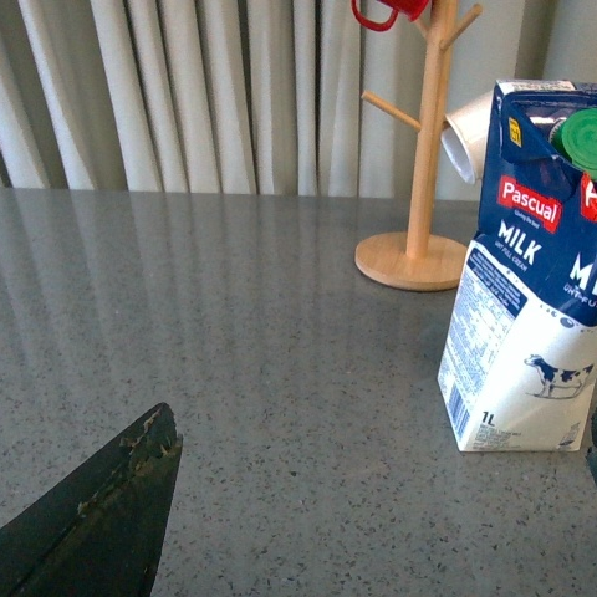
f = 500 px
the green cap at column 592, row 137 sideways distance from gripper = right: 10.7 centimetres
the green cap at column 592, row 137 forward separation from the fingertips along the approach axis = 14.9 centimetres
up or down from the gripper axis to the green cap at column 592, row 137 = up
